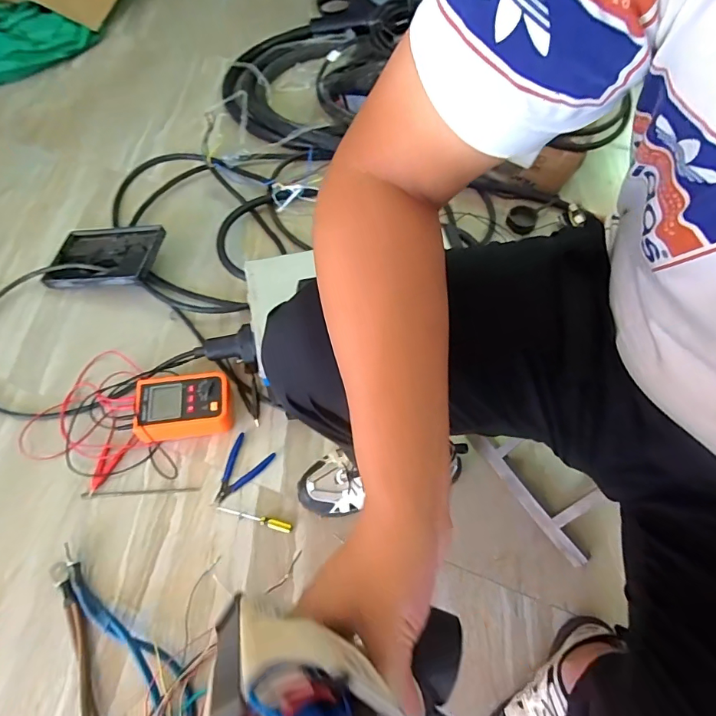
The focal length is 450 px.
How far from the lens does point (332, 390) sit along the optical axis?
368 millimetres

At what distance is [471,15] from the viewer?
0.212 m

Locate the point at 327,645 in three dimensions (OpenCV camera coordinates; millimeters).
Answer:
(-13, 127, 200)

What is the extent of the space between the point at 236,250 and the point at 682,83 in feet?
3.207

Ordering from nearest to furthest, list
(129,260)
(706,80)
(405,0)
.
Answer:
(706,80) → (129,260) → (405,0)

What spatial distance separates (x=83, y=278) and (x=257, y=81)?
0.851 m

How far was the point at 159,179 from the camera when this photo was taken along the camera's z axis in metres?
1.189

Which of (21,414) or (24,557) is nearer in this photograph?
(24,557)

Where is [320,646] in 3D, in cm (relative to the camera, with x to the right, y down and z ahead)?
(-1.7, 12.7, 19.7)

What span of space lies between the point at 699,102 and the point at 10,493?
1016 mm

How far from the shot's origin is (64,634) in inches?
27.18

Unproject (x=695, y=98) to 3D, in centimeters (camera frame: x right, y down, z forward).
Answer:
(14.7, -11.3, 19.6)

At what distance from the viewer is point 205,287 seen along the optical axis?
101.7 centimetres

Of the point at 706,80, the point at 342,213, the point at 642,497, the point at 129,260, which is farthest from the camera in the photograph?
the point at 129,260

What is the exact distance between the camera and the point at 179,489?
798 millimetres

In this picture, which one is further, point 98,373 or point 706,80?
point 98,373

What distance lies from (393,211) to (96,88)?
169.0 cm

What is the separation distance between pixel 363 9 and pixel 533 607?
6.054 feet

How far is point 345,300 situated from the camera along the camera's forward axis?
29.0 cm

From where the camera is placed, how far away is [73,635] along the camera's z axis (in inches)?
27.22

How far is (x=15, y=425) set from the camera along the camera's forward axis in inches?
33.57

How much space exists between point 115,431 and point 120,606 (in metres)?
0.292

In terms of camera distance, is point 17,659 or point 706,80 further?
point 17,659
